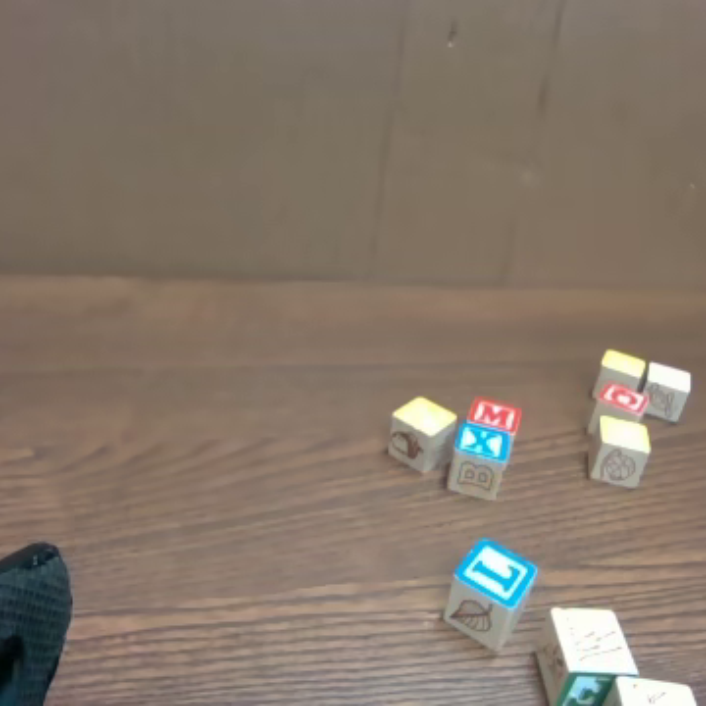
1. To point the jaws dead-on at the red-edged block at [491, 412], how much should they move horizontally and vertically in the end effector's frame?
Right: 2.5 in; down: 5.4 in.
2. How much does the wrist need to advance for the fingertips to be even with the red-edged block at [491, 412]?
~10.7 in.
